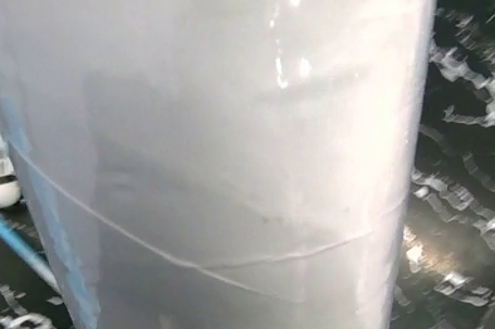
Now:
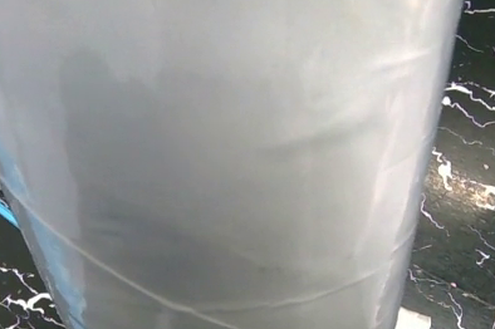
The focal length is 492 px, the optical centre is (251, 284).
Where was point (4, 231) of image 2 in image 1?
out of view
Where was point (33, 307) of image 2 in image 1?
[17, 327]
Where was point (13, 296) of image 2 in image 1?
out of view
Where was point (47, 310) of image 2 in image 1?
out of view
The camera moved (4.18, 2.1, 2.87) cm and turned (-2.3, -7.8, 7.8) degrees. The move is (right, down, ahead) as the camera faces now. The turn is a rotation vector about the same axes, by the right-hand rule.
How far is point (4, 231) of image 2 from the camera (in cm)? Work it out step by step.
In image 1: out of view, so can't triangulate
Depth by eye ≈ 37.9 cm
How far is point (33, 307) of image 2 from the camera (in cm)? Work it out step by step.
In image 1: (17, 327)
Lens distortion: small
With the camera's turn undone = (17, 327) rotated by (2.3, 7.8, -7.8) degrees = (101, 331)
Parallax in x = 101 - 33 = 68 px
Pixels from centre = 101 - 251 = -150 px
Depth = (focal length · move right - pixels from centre · move ahead) / parallax = (492 · 4.18 - (-150) · 2.87) / 68 = (2056.56 - (-430.5)) / 68 = 2487.06 / 68 = 36.6 cm
